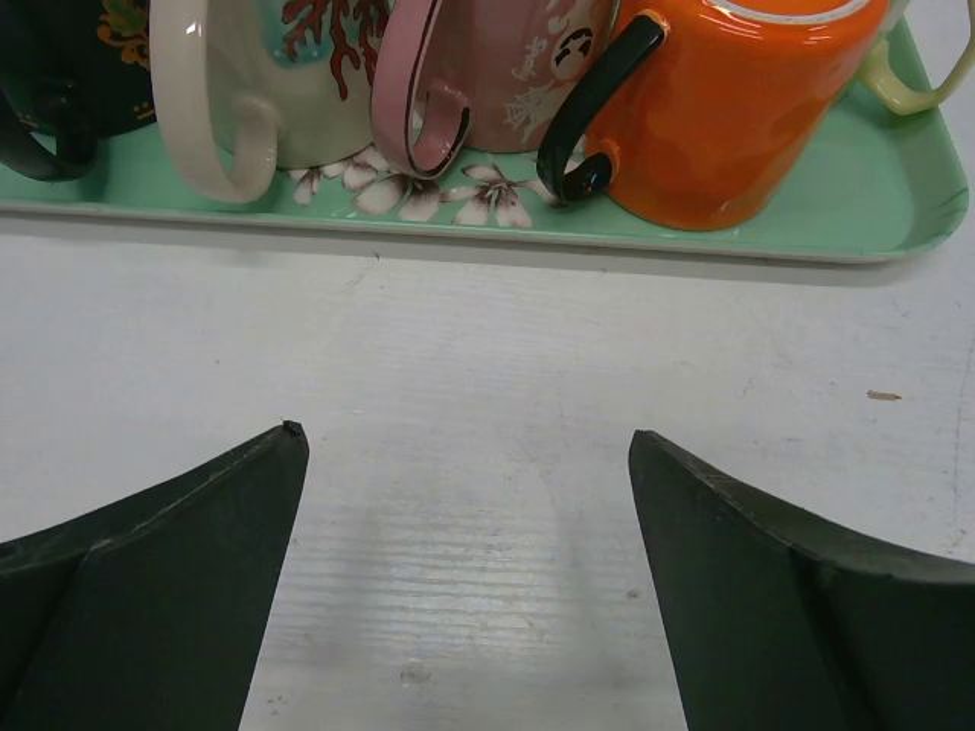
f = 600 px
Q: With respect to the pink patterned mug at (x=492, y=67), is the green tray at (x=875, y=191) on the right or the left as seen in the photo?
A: Right
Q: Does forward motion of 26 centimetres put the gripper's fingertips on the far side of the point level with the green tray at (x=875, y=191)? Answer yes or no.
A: Yes
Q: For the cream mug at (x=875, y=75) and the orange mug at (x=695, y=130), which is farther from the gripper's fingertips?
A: The cream mug
